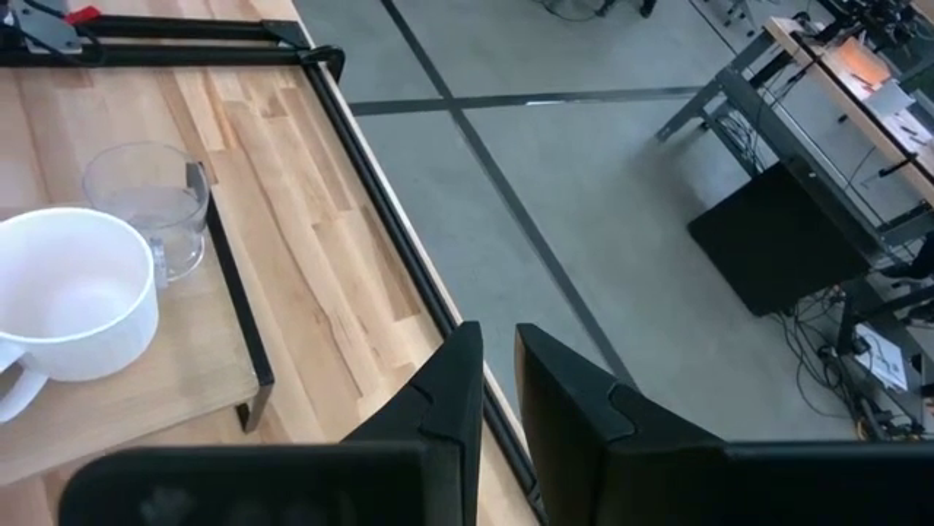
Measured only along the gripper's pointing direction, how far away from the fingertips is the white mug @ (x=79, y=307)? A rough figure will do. Approximately 177 mm.
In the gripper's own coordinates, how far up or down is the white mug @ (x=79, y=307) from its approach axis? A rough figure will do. It's 80 mm down.
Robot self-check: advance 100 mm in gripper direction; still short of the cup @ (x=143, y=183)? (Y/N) Y
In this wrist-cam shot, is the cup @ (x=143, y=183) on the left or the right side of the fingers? Going by the photo, left.
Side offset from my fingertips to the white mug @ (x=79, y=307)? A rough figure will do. Close to 258 mm left.
